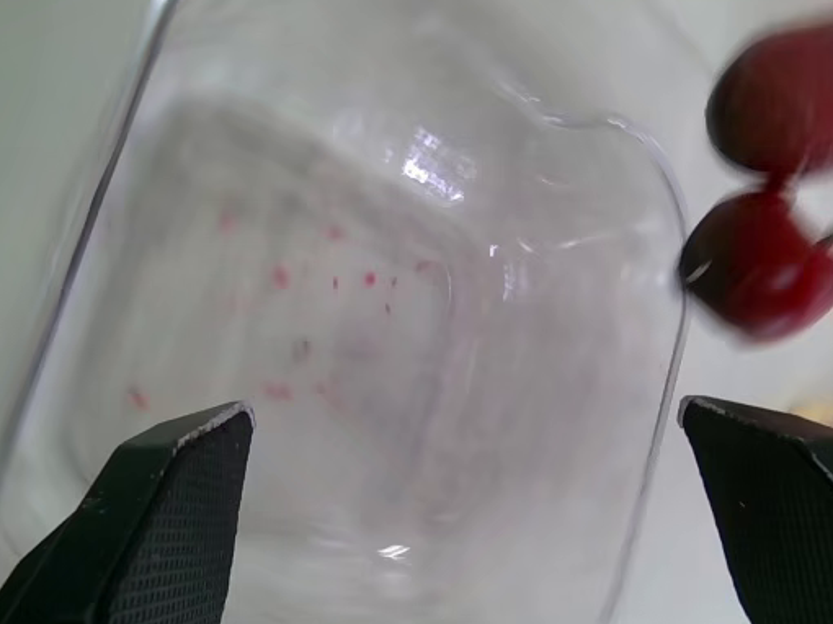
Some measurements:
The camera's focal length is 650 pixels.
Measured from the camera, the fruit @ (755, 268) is 115 mm away.
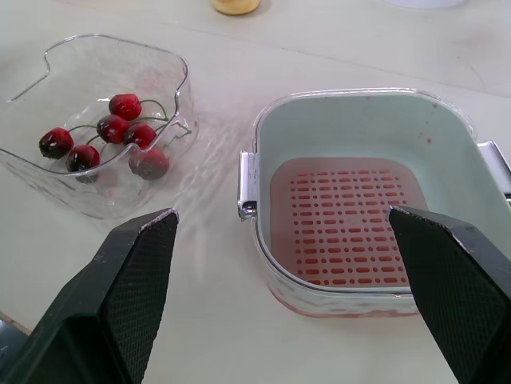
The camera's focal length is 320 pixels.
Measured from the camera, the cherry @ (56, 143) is 296 mm away.
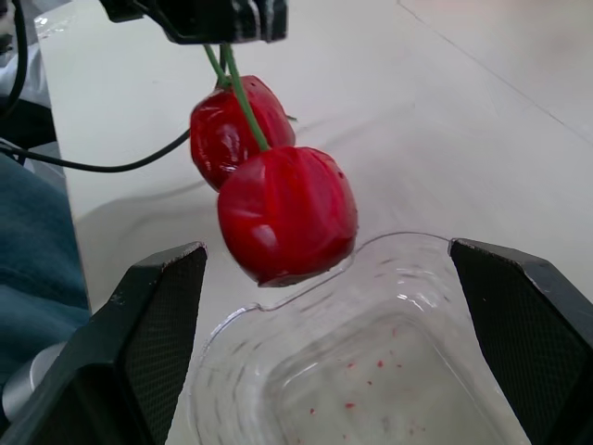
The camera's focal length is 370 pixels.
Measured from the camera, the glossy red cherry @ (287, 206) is 70 mm away.
